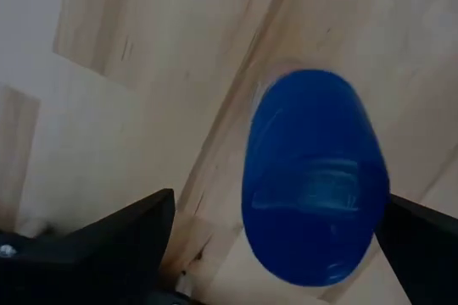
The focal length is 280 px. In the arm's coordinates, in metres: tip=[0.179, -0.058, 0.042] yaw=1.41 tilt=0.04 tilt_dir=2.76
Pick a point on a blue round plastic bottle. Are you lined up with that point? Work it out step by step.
Blue round plastic bottle: at (315, 198)
Where the gripper would land: (275, 202)
Error right in the image ≈ 0.007 m
Error up in the image ≈ 0.019 m
Image right, in the arm's axes = (cos(yaw), sin(yaw)) = (cos(1.41), sin(1.41)) = (0.160, 0.987)
Image up, in the arm's axes = (-sin(yaw), cos(yaw)) = (-0.987, 0.160)
Move = error right × image right + error up × image up = 0.007 × (0.160, 0.987) + 0.019 × (-0.987, 0.160) = (-0.018, 0.010) m
New position = tip + move = (0.179, -0.058) + (-0.018, 0.010) = (0.161, -0.048) m
Length of the move = √((-0.018)² + 0.010²) = 0.021 m
Lined up (within 0.02 m)? 0.021 ≥ 0.02, so no
